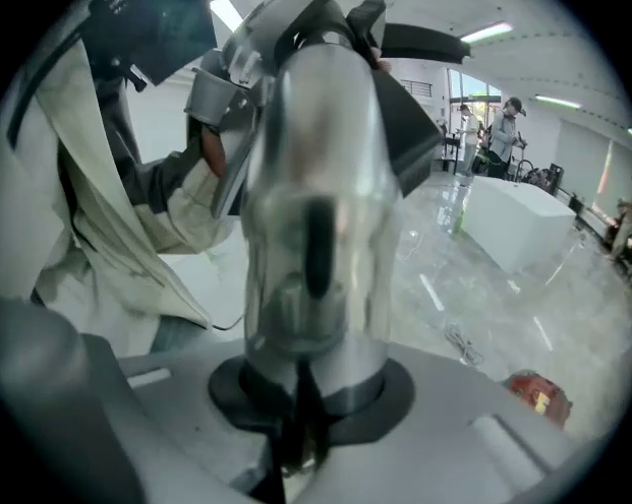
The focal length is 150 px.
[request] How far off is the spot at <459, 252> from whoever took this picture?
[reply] Approx. 39.9 inches.
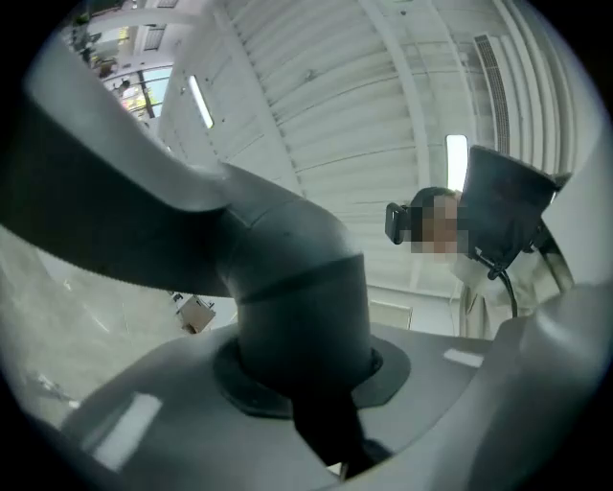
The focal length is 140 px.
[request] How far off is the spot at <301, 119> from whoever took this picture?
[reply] Approx. 57.5 inches.
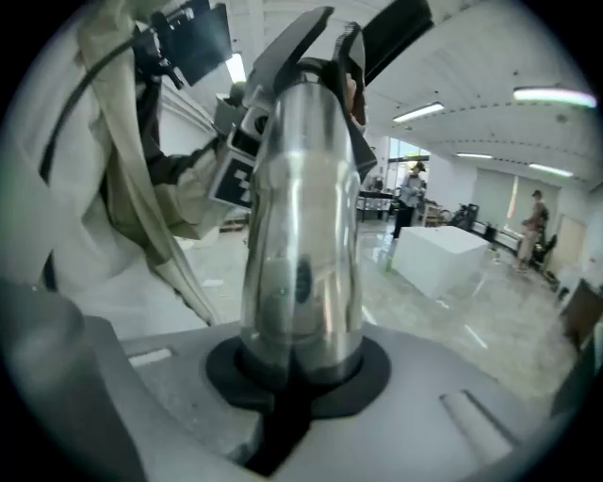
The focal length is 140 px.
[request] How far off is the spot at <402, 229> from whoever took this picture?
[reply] Approx. 58.6 inches.
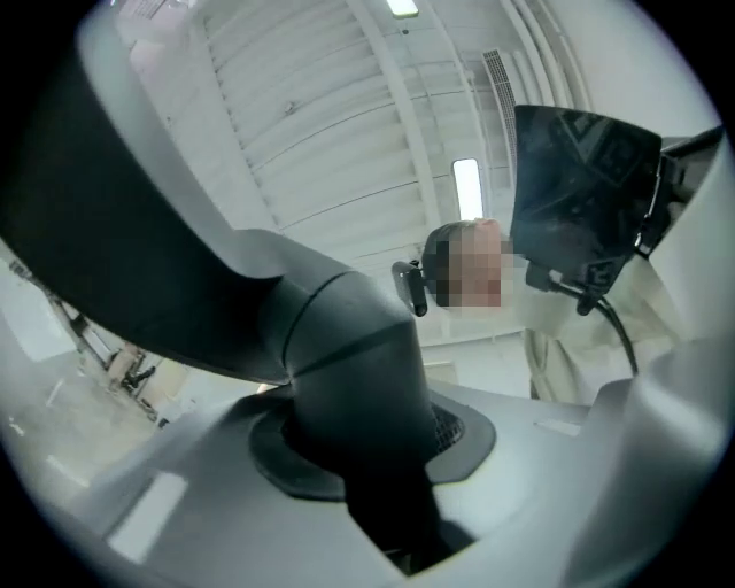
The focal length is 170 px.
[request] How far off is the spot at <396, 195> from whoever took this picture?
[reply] Approx. 56.7 inches.
